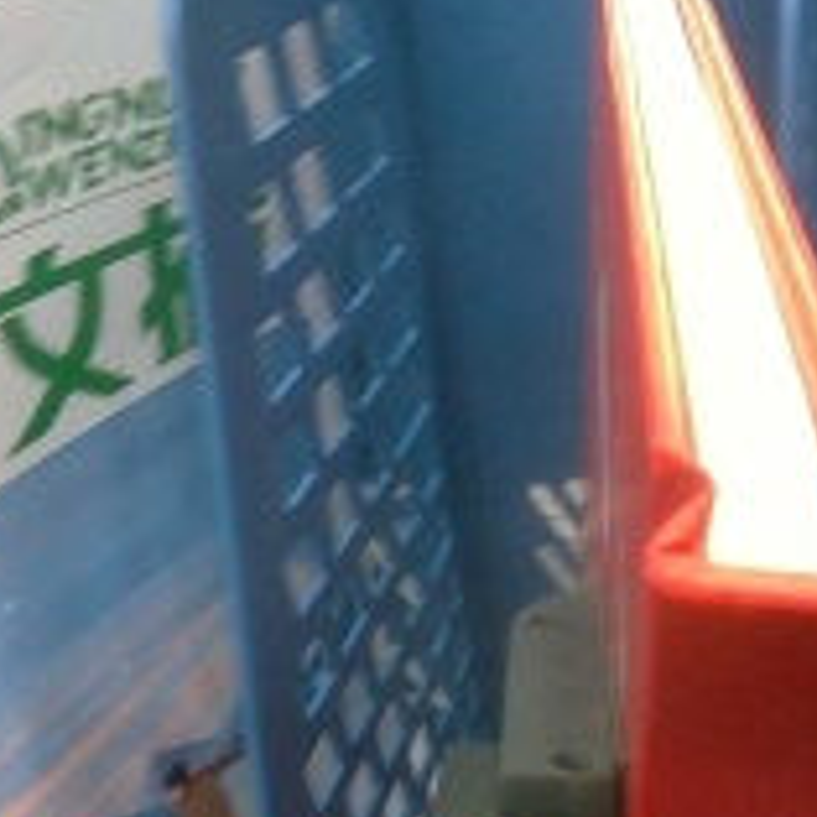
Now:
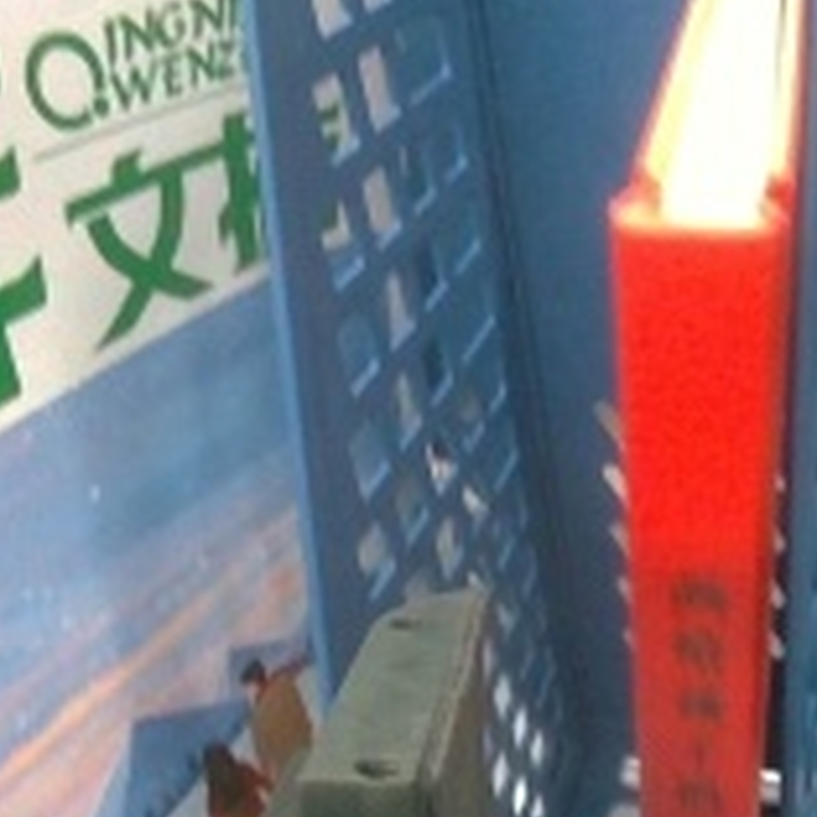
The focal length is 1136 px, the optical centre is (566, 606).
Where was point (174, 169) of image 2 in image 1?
[92, 263]
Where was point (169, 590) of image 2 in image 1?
[87, 700]
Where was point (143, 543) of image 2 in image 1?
[59, 654]
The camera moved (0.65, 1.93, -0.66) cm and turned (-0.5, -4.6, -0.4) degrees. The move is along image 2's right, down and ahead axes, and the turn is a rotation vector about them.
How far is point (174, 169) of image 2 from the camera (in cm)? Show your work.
Match in image 1: (92, 263)
Lens distortion: small
With the camera's turn undone = (92, 263) rotated by (0.5, 4.6, 0.4) degrees = (197, 259)
Disparity in y = 259 - 169 = 90 px
Pixels from centre = 259 - 606 = -347 px
Depth = (focal length · move down - pixels from centre · move ahead) / disparity = (1136 · 1.93 - (-347) · (-0.66)) / 90 = (2192.48 - 229.02) / 90 = 1963.46 / 90 = 21.8 cm
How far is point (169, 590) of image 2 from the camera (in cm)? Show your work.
Match in image 1: (87, 700)
Lens distortion: small
With the camera's turn undone = (87, 700) rotated by (0.5, 4.6, 0.4) degrees = (191, 684)
Disparity in y = 684 - 590 = 94 px
Pixels from centre = 684 - 606 = 78 px
Depth = (focal length · move down - pixels from centre · move ahead) / disparity = (1136 · 1.93 - 78 · (-0.66)) / 94 = (2192.48 - (-51.48)) / 94 = 2243.96 / 94 = 23.9 cm
